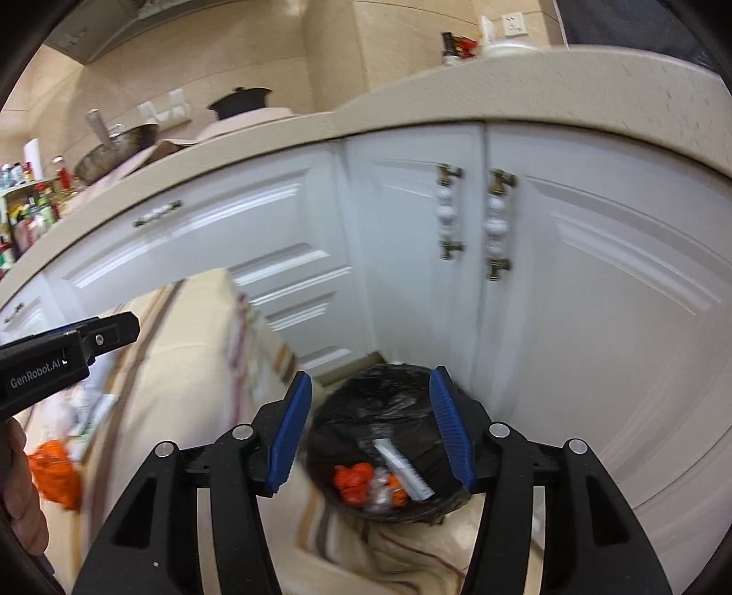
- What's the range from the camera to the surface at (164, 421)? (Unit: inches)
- About 6.3 in.
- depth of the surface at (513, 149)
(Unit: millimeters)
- About 207 mm.
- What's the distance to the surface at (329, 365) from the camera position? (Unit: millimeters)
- About 825 mm.
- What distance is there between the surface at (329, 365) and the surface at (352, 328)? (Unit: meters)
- About 0.136 m.
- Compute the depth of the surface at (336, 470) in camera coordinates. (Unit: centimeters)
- About 38.5 cm.
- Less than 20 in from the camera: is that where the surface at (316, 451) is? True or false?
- True.
